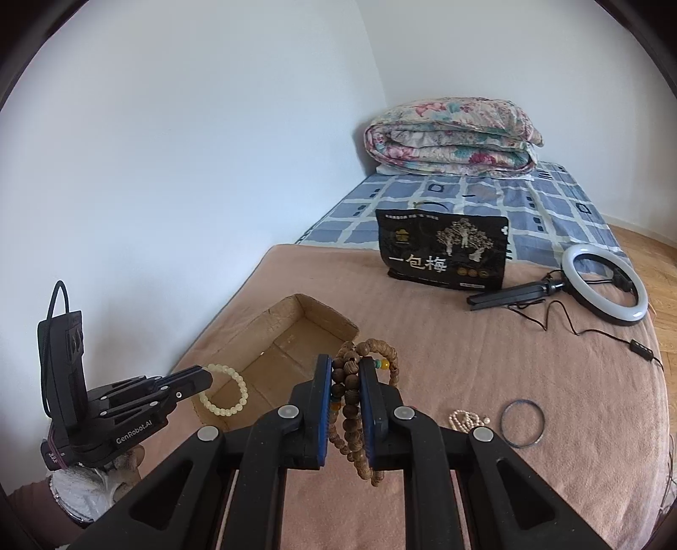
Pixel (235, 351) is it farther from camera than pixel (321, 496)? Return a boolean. true
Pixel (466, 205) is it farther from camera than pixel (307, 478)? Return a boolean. true
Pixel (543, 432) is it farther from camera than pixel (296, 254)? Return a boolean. false
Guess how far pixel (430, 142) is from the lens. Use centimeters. approx. 87.4 centimetres
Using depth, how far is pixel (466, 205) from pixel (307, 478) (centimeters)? approx. 81.1 centimetres
